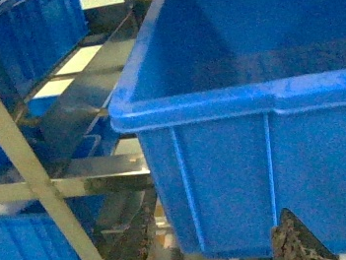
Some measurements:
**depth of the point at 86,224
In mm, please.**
Its depth is about 635 millimeters.

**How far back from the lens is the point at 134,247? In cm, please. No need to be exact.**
Depth: 8 centimeters.

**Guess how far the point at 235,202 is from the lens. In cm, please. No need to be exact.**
It's about 31 centimeters away.

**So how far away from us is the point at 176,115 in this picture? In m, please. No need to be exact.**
0.26 meters from the camera.

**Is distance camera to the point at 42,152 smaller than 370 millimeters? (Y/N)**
N.

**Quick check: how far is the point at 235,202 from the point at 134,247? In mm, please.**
About 242 millimeters apart.

